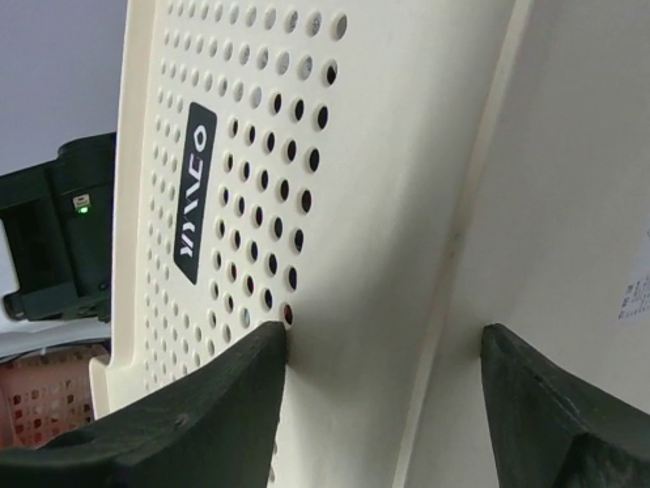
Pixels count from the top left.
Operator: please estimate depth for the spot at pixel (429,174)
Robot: Around 4.5 inches.
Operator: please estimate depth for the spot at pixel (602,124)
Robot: Around 5.3 inches.
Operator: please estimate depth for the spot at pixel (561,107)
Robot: Around 4.9 inches.
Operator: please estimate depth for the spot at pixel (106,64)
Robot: Around 28.4 inches.
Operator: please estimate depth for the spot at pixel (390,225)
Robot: Around 4.8 inches.
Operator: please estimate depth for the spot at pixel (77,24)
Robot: Around 26.7 inches.
